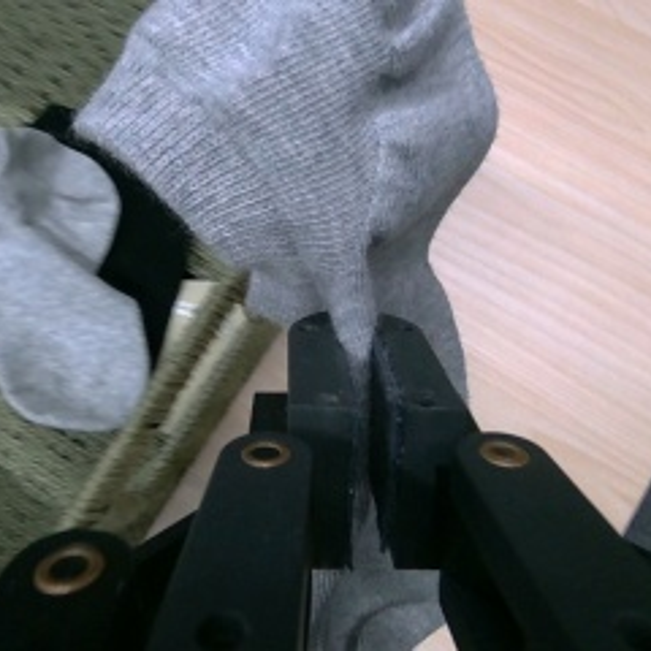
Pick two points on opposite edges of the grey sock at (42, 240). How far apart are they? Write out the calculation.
True span ~ 14.1 cm
Endpoints: (21, 128), (79, 429)
Span in the image = sqrt((79 - 21)**2 + (429 - 128)**2) = 307 px
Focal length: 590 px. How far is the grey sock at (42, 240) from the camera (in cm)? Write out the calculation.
Depth = focal length * true span / span in the image = 590 * 14.1 / 307 = 27.1 cm
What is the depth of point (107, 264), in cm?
28.4
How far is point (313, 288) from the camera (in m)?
0.113
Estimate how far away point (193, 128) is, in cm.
8.5
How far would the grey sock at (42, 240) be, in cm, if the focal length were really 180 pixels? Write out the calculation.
Depth = focal length * true span / span in the image = 180 * 14.1 / 307 = 8.3 cm
